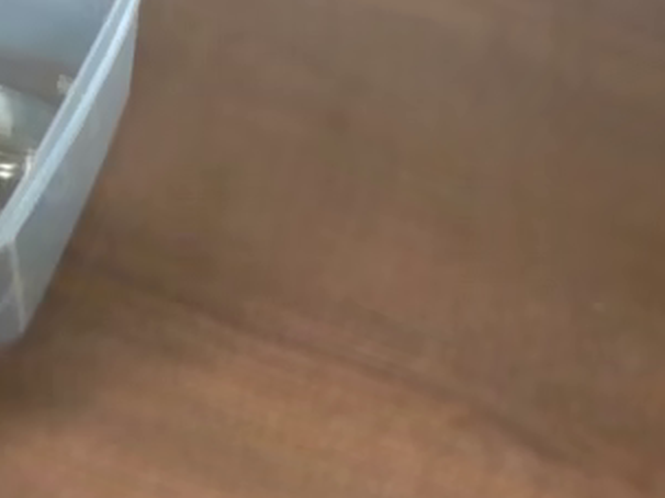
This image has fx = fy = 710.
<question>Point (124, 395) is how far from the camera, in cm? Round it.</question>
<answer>30 centimetres.</answer>
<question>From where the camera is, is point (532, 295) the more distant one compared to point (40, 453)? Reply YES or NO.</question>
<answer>YES.</answer>
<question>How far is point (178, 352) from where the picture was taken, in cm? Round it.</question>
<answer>32 centimetres.</answer>
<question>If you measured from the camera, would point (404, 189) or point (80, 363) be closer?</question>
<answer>Point (80, 363).</answer>
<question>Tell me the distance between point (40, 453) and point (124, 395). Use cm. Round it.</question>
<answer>4 centimetres.</answer>
